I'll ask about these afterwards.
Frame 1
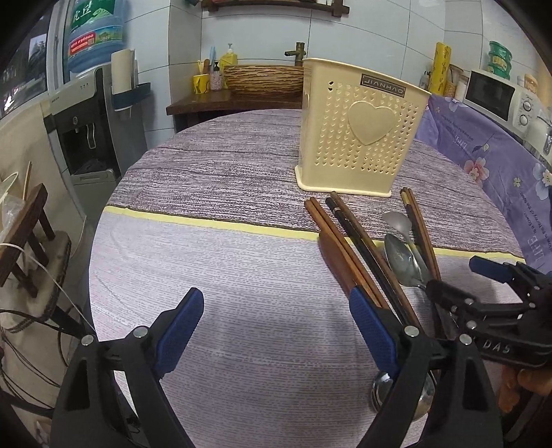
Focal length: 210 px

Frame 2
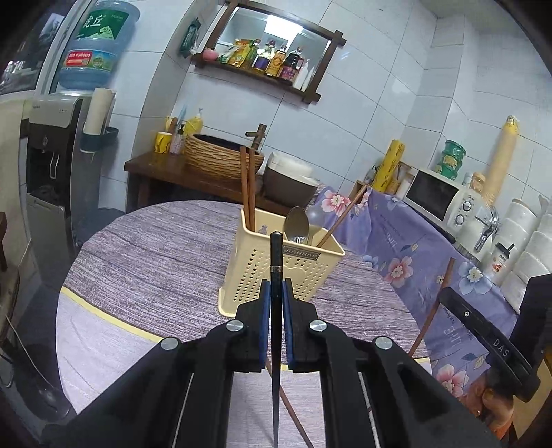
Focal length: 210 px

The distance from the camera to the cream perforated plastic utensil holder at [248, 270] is 26.0 cm.
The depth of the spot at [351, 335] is 35.2 cm.
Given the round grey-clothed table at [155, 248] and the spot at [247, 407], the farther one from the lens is the round grey-clothed table at [155, 248].
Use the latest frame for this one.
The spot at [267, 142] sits 118.3 cm from the camera.
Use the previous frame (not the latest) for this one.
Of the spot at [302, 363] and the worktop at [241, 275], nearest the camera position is the spot at [302, 363].
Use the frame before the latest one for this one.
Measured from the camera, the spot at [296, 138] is 37.9 cm away.
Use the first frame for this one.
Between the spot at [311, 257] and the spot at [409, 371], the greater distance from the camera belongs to the spot at [311, 257].
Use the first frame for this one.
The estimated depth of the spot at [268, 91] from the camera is 68.4 cm.
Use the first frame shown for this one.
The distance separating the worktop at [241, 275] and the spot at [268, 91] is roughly 77.4 cm.
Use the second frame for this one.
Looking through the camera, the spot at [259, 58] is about 85.1 cm away.
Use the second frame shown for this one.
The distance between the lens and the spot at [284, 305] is 9.7 cm.
